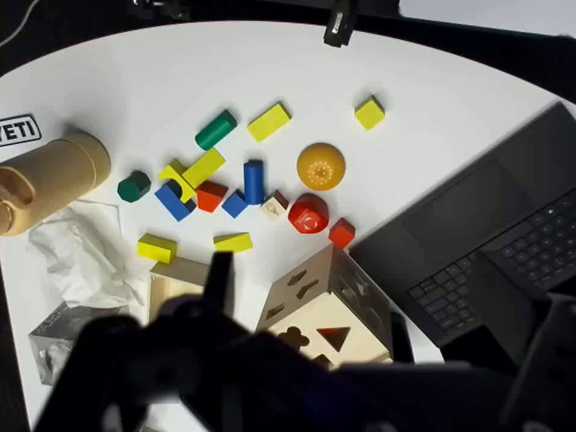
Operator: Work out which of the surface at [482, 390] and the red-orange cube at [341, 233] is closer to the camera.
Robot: the surface at [482, 390]
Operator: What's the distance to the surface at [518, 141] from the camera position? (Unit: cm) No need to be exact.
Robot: approx. 59 cm
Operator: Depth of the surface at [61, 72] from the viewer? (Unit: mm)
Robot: approx. 651 mm
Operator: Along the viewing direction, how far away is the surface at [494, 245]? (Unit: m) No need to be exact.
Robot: approx. 0.65 m
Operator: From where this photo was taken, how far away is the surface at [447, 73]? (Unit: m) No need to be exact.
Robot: approx. 0.57 m
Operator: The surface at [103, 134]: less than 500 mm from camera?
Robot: no
